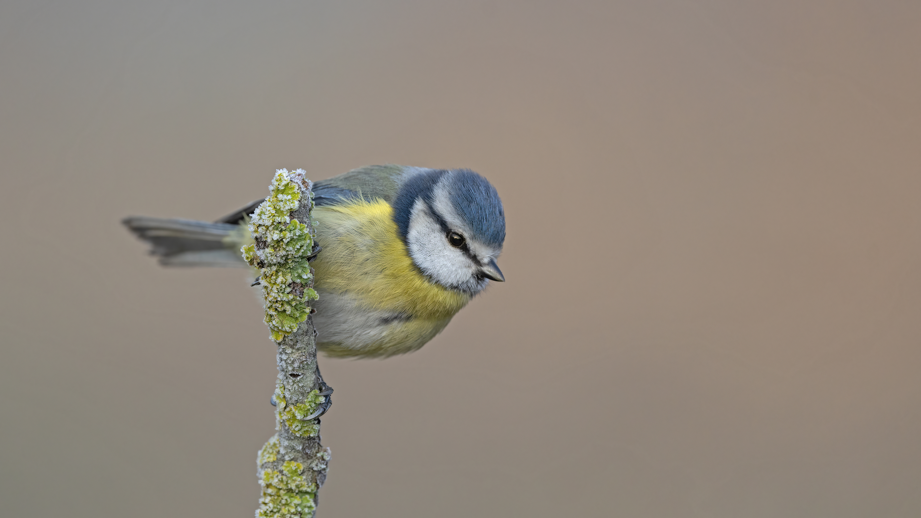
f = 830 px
### longest dimension the bird
(Unit: m)
At full length, the bird measures close to 0.105 m.

### How wide is the bird, so I know how far to open the claw (m)?
Measured across, the bird comes to 0.053 m.

